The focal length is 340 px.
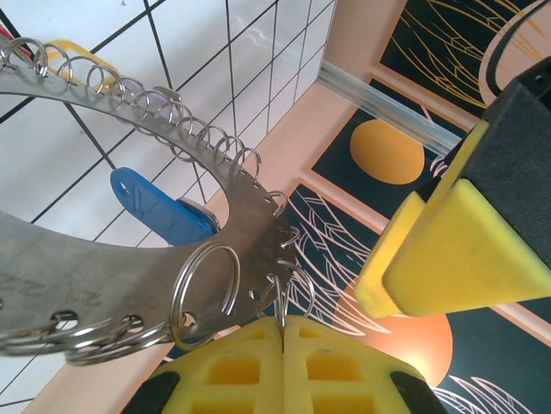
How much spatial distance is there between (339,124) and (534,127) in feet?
2.424

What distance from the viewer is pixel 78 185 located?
0.330 m

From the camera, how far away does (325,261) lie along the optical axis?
26.45 inches

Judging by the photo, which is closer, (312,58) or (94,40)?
(94,40)

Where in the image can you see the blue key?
[159,207]

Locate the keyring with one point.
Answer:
(283, 310)

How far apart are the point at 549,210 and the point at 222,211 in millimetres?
610

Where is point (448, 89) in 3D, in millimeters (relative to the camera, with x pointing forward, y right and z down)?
(691, 356, -248)

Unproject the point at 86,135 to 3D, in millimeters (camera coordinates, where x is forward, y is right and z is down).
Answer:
(302, -169, -67)

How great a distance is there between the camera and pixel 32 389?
0.486 meters

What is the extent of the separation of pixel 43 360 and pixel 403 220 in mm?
527

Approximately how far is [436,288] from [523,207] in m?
0.029

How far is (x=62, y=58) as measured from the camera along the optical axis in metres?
0.237

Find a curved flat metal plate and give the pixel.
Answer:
(103, 259)

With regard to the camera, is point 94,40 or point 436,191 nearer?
point 436,191

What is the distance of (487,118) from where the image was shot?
0.329 feet

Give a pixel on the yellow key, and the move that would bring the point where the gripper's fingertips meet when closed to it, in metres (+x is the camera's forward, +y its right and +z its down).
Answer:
[64, 46], offset (0.142, -0.149, -0.149)

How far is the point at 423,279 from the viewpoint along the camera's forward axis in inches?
3.73

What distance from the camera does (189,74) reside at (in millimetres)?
378

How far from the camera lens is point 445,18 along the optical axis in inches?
23.37

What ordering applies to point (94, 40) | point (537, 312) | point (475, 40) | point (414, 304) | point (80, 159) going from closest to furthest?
point (414, 304)
point (94, 40)
point (80, 159)
point (475, 40)
point (537, 312)
